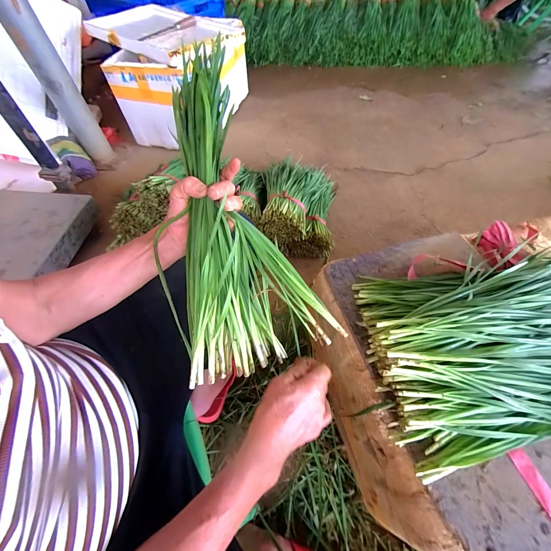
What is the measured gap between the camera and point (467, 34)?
64.22 inches

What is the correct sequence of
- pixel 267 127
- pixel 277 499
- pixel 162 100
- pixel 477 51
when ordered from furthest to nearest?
pixel 477 51, pixel 267 127, pixel 162 100, pixel 277 499

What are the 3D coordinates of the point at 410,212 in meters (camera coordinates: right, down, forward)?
(0.512, -0.238, 0.997)

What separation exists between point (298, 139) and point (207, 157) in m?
1.10

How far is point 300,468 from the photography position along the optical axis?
1.783 ft

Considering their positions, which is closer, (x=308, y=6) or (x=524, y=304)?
(x=524, y=304)

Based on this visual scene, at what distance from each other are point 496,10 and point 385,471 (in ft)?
9.43

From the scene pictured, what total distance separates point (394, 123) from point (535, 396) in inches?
53.98

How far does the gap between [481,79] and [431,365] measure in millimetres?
2047

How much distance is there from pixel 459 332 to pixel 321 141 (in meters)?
1.19

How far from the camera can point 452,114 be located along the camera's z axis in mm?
1353

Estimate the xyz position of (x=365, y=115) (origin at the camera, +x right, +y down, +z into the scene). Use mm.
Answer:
(469, -838, 1373)

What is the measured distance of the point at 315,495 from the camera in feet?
1.76

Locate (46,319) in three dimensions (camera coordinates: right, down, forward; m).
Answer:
(-0.286, 0.055, 0.328)

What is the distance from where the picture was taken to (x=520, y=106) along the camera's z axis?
4.455ft

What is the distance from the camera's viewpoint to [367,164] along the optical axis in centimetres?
117.1

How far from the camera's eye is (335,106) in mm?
1444

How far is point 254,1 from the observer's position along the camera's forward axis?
1.80 metres

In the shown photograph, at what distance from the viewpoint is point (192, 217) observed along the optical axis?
0.35 metres

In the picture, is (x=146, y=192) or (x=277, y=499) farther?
(x=146, y=192)

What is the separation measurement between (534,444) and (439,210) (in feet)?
2.91

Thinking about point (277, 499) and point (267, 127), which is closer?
point (277, 499)

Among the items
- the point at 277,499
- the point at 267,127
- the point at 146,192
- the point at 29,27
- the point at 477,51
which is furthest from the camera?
the point at 477,51
